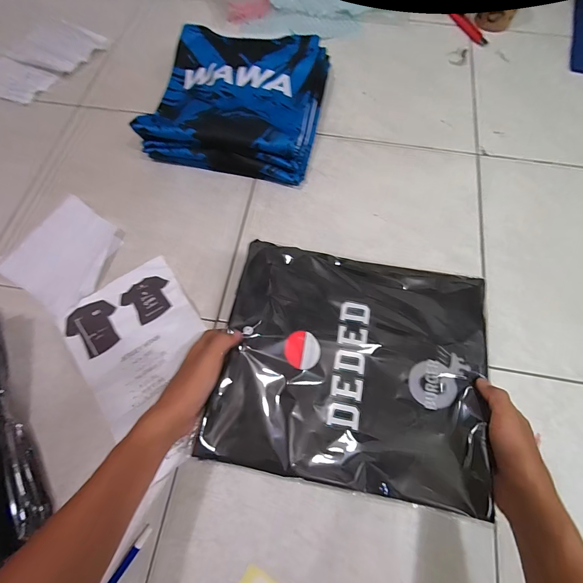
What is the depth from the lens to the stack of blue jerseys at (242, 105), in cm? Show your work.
Edges: (129, 123), (310, 157)
Actual size across the line of sight ≈ 34.8 cm
Size in the image = sqrt((310 - 129)^2 + (157 - 123)^2) = 184 px
Focal length ≈ 330 px
Depth = focal length * actual size / size in the image = 330 * 34.8 / 184 = 62.4 cm
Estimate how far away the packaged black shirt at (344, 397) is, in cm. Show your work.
Edges: (193, 449), (494, 514)
Actual size across the line of sight ≈ 37.6 cm
Size in the image = sqrt((494 - 193)^2 + (514 - 449)^2) = 308 px
Depth = focal length * actual size / size in the image = 330 * 37.6 / 308 = 40.3 cm
